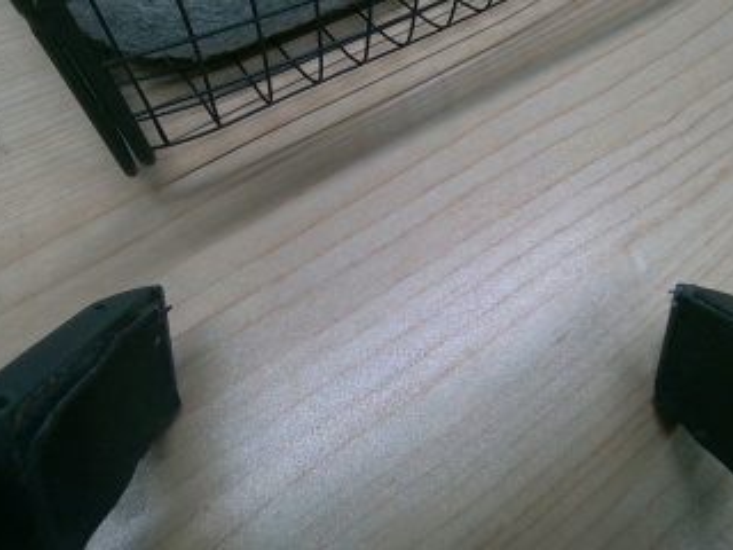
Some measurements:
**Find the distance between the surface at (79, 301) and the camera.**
10.6 cm

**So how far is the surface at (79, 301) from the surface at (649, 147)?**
14.1 cm

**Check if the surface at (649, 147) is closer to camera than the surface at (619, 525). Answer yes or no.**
No

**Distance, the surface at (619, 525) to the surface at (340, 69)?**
12.4 cm

